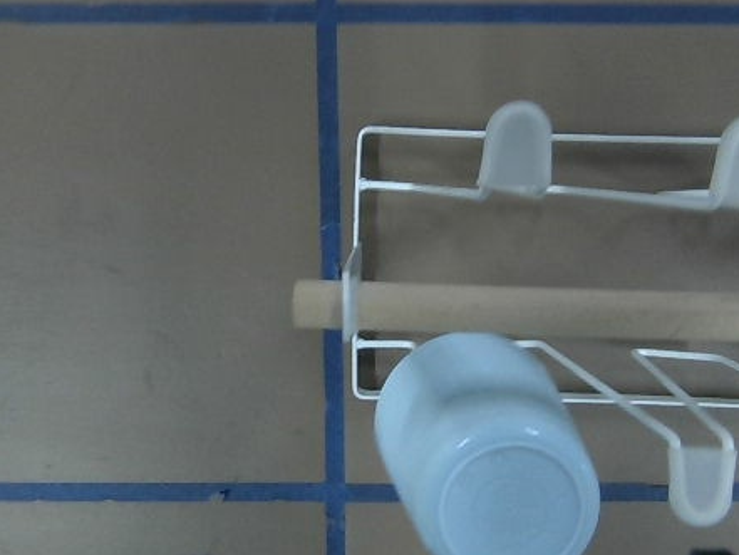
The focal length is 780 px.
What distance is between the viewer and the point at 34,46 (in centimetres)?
38.3

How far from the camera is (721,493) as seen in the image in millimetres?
234

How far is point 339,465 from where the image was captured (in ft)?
1.301

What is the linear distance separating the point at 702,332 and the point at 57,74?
1.044ft

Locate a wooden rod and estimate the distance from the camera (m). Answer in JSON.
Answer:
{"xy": [572, 312], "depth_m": 0.215}

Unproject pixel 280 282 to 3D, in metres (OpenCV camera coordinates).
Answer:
(-0.044, 0.003, 0.390)

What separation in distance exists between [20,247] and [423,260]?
20.0 centimetres

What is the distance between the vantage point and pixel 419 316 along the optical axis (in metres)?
0.216

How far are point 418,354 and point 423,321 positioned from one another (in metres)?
0.075

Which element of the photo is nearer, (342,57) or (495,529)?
(495,529)

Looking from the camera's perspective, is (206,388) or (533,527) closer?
(533,527)

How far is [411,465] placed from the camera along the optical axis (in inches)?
9.59

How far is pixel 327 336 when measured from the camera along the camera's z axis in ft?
1.283

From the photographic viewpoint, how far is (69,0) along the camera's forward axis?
1.249 ft

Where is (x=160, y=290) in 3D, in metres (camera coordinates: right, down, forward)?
(-0.104, 0.007, 0.391)

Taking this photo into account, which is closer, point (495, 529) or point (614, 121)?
point (495, 529)

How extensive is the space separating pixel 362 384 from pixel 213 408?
0.077 metres

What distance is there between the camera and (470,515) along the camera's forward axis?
227 mm
